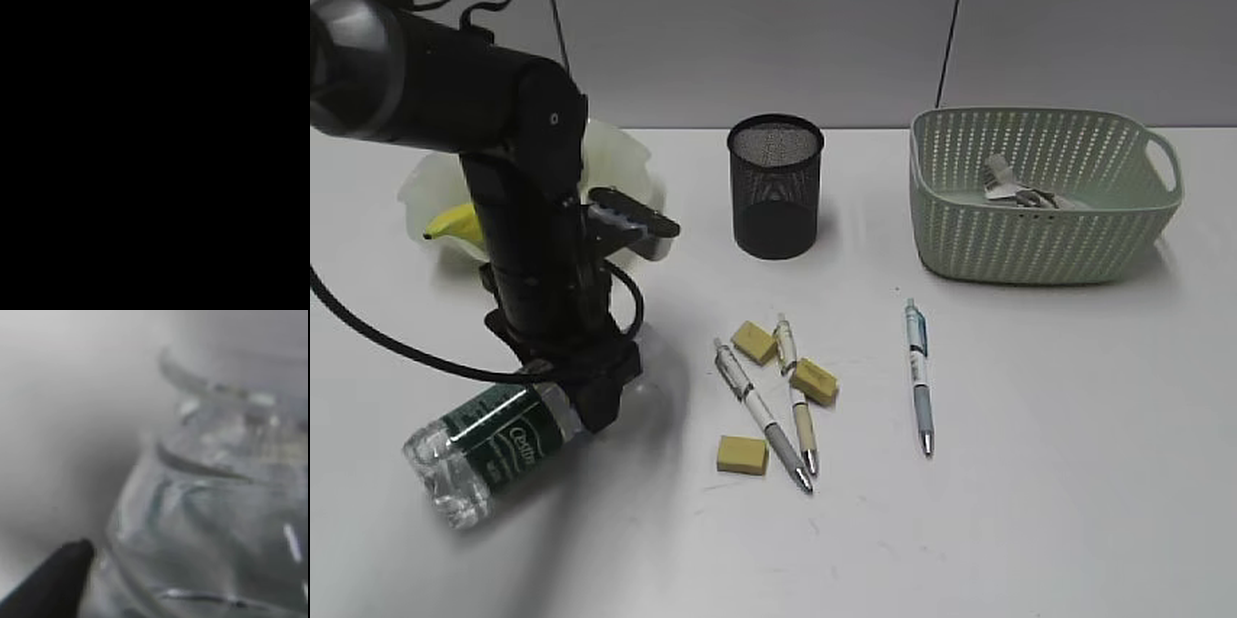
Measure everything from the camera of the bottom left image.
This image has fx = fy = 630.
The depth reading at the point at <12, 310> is 11.7cm.
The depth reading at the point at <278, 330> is 11.3cm.
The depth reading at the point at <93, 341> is 11.9cm.
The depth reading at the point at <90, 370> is 12.2cm.
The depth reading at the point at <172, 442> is 12.3cm.
